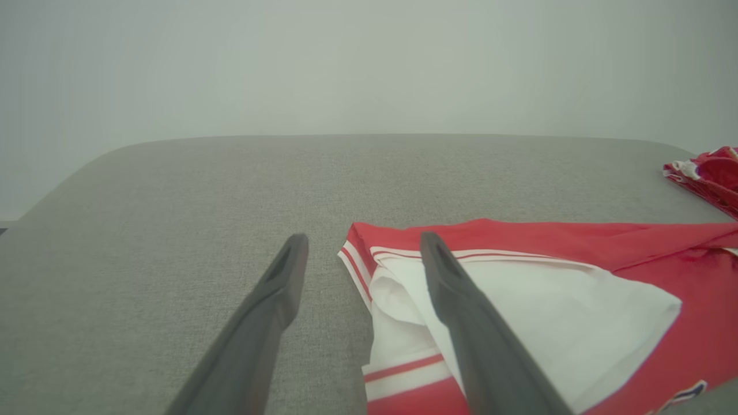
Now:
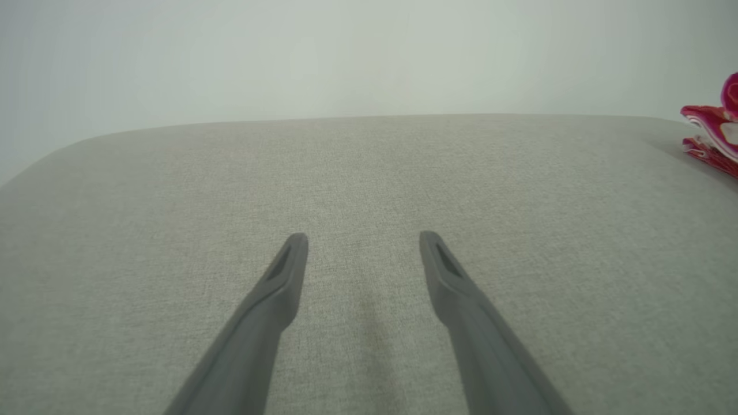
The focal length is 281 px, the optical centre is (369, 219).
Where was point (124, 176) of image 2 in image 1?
[170, 181]
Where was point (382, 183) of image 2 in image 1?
[385, 196]
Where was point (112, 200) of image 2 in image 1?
[162, 202]
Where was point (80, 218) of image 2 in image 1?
[137, 215]
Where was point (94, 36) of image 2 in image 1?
[138, 54]
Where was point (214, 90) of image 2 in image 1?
[241, 105]
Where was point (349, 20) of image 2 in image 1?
[364, 48]
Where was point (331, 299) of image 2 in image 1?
[338, 287]
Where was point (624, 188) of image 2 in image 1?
[597, 208]
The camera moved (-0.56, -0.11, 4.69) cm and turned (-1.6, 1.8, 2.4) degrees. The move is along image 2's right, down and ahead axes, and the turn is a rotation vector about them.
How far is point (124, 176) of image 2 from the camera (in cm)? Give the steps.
Same point in image 1: (170, 181)
Lens distortion: too large to triangulate
Depth by eye ≈ 25.3 cm
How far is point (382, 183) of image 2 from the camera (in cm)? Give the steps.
Same point in image 1: (385, 196)
Lens distortion: small
Corrected for the turn = (385, 196) rotated by (1.6, -1.8, -2.4) degrees = (375, 188)
Parallax in x = 375 - 382 = -7 px, too small to triangulate
Depth by eye ≈ 25.2 cm
